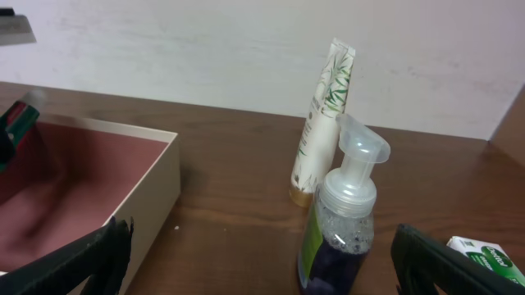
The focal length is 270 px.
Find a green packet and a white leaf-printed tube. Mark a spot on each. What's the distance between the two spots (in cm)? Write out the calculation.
Green packet: at (486, 252), depth ≈ 28.4 cm
White leaf-printed tube: at (317, 143), depth ≈ 30.8 cm
Difference in the image plane ≈ 21.2 cm
Depth difference = 30.8 − 28.4 = 2.4 cm
Straight-line distance = √(difference in the image plane² + depth difference²) = √(21.2² + 2.4²) = 21.3 cm
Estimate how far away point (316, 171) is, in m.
0.328
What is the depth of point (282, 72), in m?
0.560
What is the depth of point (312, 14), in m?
0.499
